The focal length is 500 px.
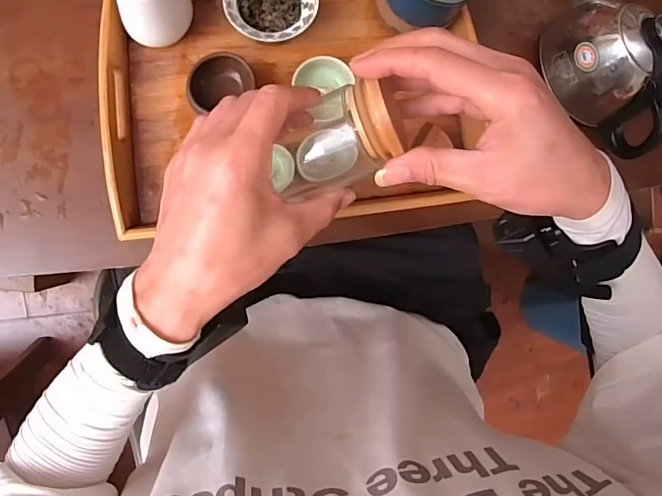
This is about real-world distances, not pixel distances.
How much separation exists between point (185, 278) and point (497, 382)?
1.233 m

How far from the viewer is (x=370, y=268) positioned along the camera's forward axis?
0.547 metres

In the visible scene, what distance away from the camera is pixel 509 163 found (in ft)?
0.800

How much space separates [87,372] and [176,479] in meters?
0.085

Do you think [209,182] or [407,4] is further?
[407,4]

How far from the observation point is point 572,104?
49.8cm

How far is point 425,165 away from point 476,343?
378 mm

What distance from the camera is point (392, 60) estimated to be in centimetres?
24.1

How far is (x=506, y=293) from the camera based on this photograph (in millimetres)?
1201

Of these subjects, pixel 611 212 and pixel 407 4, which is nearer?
pixel 611 212

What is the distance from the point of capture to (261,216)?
26.4cm

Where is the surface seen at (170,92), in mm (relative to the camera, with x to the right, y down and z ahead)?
(-151, -147, 442)

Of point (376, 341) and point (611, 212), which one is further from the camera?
point (376, 341)

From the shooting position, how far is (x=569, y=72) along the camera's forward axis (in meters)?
0.472

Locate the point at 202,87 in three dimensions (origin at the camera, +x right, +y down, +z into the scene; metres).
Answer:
(-0.117, -0.147, 0.433)

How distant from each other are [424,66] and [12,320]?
1.183m

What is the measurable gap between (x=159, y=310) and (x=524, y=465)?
0.719 feet

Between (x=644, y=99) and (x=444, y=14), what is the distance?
232 millimetres

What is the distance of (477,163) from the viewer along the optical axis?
0.834ft

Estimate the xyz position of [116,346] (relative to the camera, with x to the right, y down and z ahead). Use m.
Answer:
(-0.122, 0.059, 0.266)

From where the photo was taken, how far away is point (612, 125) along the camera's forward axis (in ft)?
1.600
